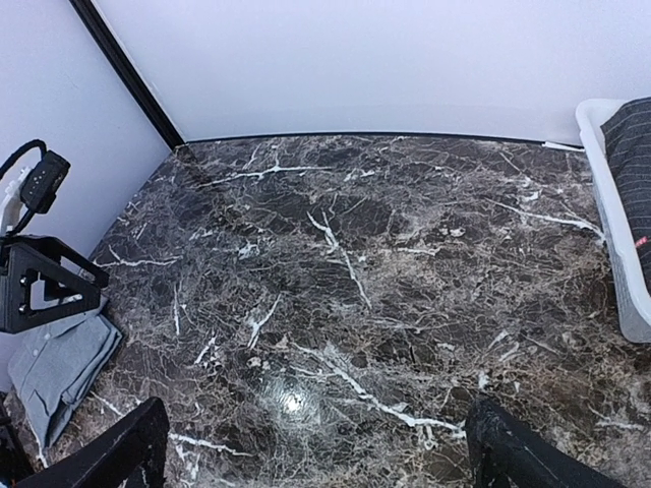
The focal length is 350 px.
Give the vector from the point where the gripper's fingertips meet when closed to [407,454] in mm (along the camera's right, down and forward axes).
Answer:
(74, 119, 149)

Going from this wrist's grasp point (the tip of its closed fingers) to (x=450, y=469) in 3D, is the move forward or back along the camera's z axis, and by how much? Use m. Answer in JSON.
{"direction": "forward", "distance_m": 0.129}

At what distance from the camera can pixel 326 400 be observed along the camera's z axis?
29.7 centimetres

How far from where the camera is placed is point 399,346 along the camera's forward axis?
307mm

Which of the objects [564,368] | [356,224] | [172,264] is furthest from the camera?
[172,264]

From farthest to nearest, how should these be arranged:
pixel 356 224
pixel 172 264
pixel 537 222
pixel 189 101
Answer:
pixel 189 101
pixel 172 264
pixel 356 224
pixel 537 222

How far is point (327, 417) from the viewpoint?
0.29m

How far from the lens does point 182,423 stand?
0.32 meters

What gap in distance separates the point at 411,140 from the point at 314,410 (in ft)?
1.26

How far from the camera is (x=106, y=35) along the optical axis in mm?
568

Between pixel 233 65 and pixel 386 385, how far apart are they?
0.56m

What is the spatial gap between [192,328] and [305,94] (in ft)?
1.33

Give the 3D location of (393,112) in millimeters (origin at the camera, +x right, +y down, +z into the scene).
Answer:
(119, -204, 504)

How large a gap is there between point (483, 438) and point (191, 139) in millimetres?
851

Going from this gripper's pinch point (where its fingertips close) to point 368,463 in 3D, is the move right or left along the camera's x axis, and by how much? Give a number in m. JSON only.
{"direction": "right", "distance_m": 0.043}

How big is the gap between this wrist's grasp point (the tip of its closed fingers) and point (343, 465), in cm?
21.0

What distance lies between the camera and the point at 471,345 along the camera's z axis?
282 mm

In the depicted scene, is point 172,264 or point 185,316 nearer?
point 185,316

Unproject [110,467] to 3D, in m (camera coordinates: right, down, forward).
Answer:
(-0.048, 0.052, 0.060)

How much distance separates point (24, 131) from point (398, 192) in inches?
27.13

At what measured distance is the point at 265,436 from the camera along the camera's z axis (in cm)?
29.1

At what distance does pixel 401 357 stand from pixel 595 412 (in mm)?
186

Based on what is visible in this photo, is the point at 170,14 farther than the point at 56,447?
Yes

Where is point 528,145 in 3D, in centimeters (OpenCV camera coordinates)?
(28.6, -13.3, 39.8)

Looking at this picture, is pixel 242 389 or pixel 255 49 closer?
pixel 242 389

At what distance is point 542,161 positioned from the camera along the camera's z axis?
1.230ft

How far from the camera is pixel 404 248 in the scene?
372 mm
